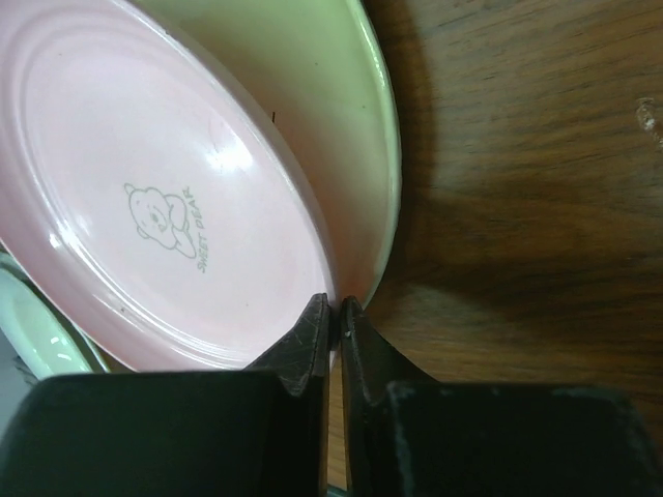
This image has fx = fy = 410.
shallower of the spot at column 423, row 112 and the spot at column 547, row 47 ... The spot at column 547, row 47
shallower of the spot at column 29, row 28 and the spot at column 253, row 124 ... The spot at column 253, row 124
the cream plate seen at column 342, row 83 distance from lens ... 129 millimetres
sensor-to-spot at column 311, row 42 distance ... 128 millimetres
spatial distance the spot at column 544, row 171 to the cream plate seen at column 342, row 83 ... 66 millimetres
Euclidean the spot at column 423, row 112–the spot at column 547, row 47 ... 37 millimetres
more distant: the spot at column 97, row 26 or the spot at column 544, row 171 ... The spot at column 97, row 26
